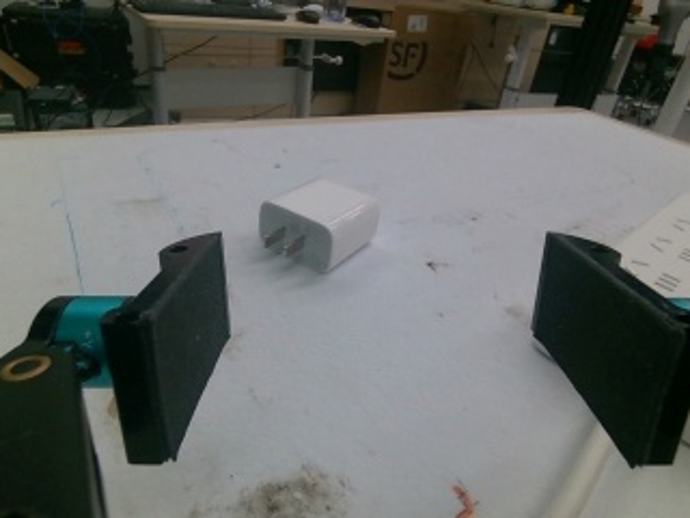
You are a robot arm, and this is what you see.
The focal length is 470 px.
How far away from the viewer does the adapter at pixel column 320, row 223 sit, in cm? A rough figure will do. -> 23 cm
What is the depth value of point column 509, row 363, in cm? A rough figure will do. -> 20 cm
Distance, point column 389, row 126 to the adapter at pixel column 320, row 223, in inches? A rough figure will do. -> 11 in
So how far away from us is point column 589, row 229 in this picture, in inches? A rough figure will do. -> 13 in
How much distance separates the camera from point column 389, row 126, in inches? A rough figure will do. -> 19 in
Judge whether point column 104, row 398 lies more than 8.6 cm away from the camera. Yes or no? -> yes
